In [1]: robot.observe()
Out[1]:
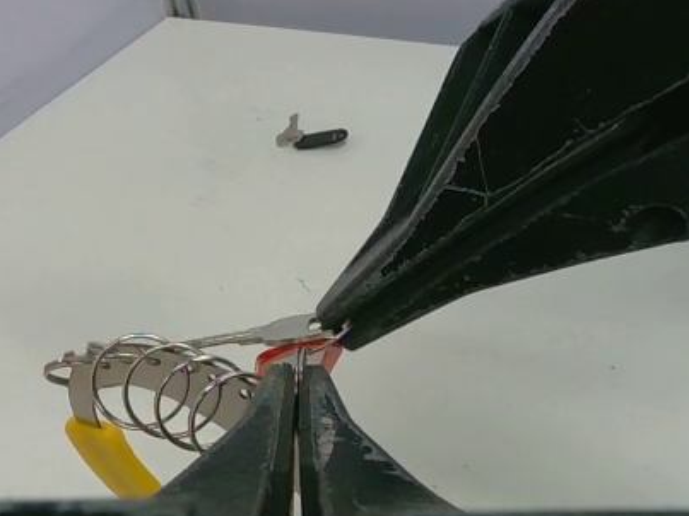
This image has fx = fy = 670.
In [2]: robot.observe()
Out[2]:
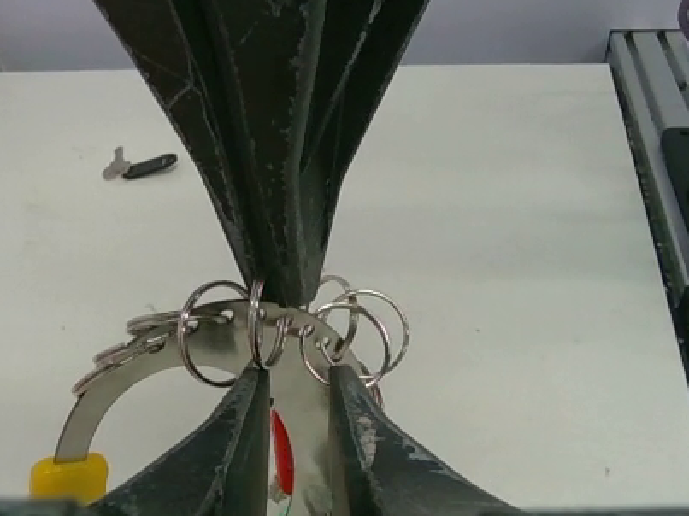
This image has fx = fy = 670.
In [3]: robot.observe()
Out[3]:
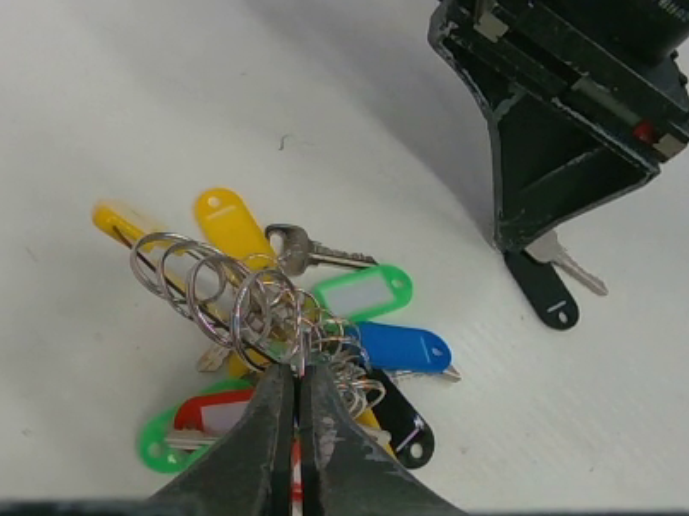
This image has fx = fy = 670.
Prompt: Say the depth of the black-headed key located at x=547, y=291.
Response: about 31.5 centimeters

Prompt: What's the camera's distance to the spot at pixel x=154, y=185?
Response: about 28.5 centimeters

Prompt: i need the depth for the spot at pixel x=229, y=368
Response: about 25.8 centimeters

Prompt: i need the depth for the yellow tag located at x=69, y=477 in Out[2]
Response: about 14.2 centimeters

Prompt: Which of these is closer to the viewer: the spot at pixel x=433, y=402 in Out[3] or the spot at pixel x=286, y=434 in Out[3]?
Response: the spot at pixel x=286, y=434 in Out[3]

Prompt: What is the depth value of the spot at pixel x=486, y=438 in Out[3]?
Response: about 28.0 centimeters

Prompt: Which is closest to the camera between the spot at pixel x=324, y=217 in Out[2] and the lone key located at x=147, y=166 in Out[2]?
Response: the spot at pixel x=324, y=217 in Out[2]

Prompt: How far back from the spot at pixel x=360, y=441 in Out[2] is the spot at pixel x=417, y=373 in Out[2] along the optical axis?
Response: about 26.6 centimeters

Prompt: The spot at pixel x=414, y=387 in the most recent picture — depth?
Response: about 28.0 centimeters

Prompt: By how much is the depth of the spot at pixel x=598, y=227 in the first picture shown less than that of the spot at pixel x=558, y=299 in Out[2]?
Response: 29.1 centimeters

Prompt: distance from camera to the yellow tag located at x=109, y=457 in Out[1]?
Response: about 16.9 centimeters

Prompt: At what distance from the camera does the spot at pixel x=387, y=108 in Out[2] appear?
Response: about 60.8 centimeters

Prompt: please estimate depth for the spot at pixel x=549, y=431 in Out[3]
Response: about 28.9 centimeters

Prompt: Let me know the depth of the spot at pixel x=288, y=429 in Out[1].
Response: about 10.4 centimeters

